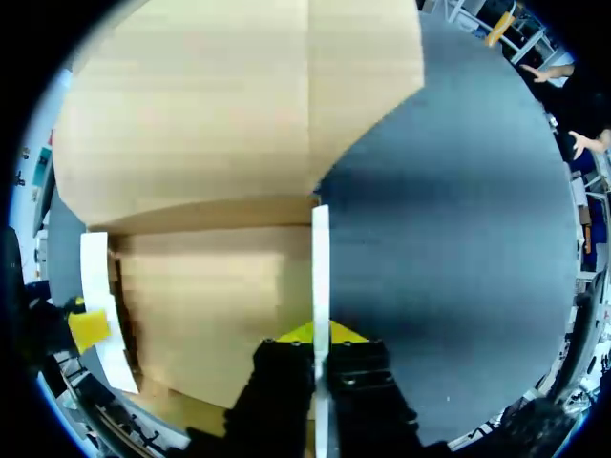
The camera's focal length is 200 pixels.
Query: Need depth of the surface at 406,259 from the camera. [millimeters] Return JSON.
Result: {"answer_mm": 112}
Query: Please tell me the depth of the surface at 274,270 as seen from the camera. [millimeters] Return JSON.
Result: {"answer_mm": 110}
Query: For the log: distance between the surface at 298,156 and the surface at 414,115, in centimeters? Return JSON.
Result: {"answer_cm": 9.6}
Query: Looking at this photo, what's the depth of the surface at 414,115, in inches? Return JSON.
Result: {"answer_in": 4.6}
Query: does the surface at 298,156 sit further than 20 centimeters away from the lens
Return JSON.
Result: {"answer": false}
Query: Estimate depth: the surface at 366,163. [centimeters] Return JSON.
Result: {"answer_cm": 11.4}
